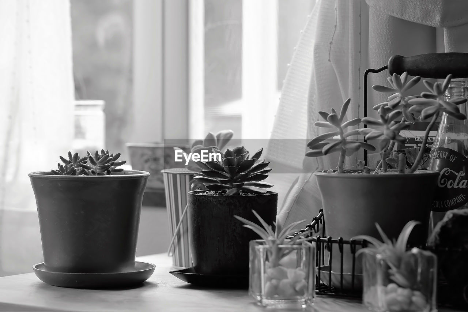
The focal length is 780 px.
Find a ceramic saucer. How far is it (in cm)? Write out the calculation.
Pixel: (96, 277)
Edges: (38, 278), (152, 273)
Size in pixels = √((152 − 38)² + (278 − 273)²) = 114 px
Real size ≈ 11.0 cm
Depth = focal length × real size / size in pixels = 780 × 11.0 / 114 = 75.3 cm
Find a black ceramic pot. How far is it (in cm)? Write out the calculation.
Pixel: (89, 220)
Edges: (39, 224), (139, 217)
Size in pixels = √((139 − 39)² + (224 − 217)²) = 100 px
Real size ≈ 9.8 cm
Depth = focal length × real size / size in pixels = 780 × 9.8 / 100 = 76.4 cm
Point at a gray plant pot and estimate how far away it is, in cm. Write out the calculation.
Pixel: (375, 206)
Edges: (324, 215), (431, 196)
Size in pixels = √((431 − 324)² + (215 − 196)²) = 109 px
Real size ≈ 9.6 cm
Depth = focal length × real size / size in pixels = 780 × 9.6 / 109 = 68.7 cm
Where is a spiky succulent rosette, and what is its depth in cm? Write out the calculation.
Pixel: (235, 172)
Edges: (195, 175), (267, 172)
Size in pixels = √((267 − 195)² + (175 − 172)²) = 72 px
Real size ≈ 7.1 cm
Depth = focal length × real size / size in pixels = 780 × 7.1 / 72 = 76.9 cm
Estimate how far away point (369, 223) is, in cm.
69.4
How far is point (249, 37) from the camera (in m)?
1.187
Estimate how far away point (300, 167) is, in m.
0.906
